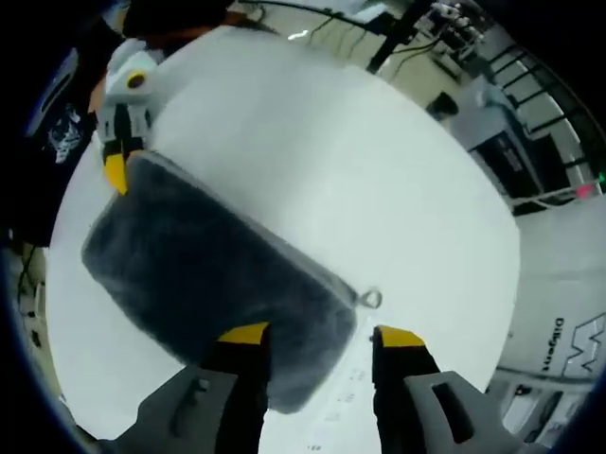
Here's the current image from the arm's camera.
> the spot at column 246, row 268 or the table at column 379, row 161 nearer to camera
spot at column 246, row 268
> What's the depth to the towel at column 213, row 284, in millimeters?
174
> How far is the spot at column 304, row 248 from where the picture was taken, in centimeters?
23.8
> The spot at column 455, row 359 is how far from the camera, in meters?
0.292
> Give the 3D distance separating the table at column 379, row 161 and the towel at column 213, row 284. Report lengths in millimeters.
284
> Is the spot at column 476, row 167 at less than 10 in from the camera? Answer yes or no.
No.
